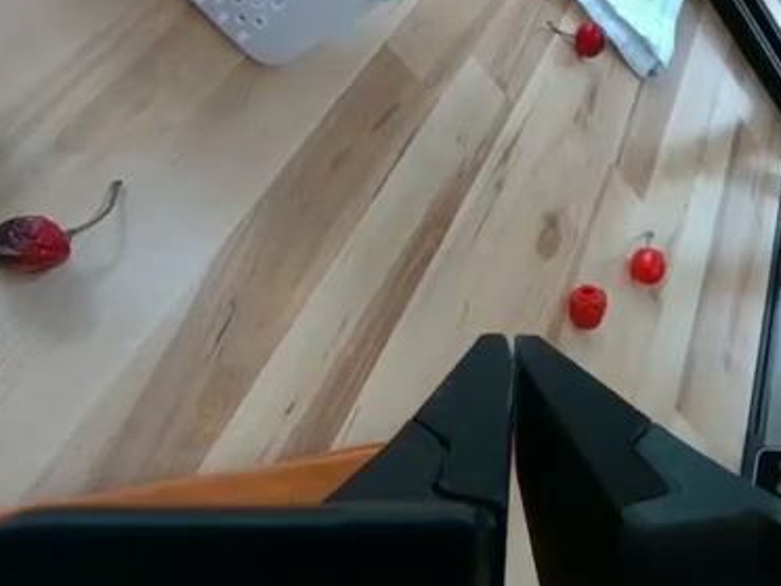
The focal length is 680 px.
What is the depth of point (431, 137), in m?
0.367
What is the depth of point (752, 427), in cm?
53.0
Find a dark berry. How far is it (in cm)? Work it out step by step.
Position in the image: (32, 244)
Endpoints: (27, 215), (27, 271)
Apparent size = 271 - 215 = 56 px
Physical size ≈ 1.8 cm
Distance from the camera = focal length × physical size / apparent size = 680 × 1.8 / 56 = 21.9 cm
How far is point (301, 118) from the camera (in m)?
0.312
